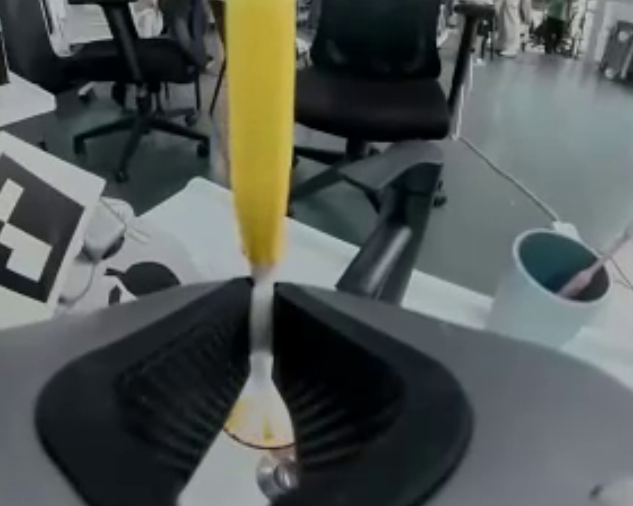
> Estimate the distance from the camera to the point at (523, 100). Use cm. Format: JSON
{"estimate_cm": 237}
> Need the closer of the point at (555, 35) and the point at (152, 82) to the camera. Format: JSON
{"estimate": "point at (152, 82)"}
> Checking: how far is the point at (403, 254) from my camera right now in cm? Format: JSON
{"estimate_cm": 27}
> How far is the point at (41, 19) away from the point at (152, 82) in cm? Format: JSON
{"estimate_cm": 143}
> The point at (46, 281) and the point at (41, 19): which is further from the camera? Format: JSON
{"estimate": "point at (41, 19)"}
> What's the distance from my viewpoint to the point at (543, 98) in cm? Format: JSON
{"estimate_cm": 245}
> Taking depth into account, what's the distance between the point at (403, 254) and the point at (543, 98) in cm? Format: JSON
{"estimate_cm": 310}
